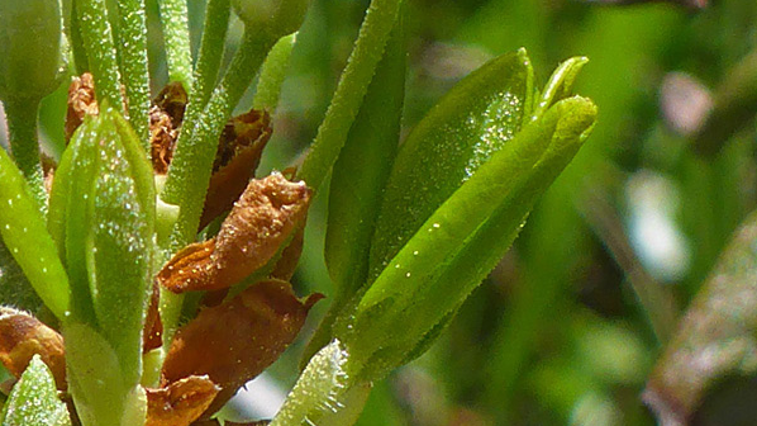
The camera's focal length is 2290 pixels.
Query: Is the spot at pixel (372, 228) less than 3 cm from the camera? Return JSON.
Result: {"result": false}
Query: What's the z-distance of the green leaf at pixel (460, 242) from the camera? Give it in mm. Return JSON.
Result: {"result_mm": 76}
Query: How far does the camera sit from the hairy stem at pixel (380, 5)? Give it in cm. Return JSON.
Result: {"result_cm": 7.9}
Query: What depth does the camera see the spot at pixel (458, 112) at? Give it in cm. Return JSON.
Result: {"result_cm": 8.0}
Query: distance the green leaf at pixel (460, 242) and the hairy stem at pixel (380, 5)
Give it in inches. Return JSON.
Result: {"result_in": 0.4}
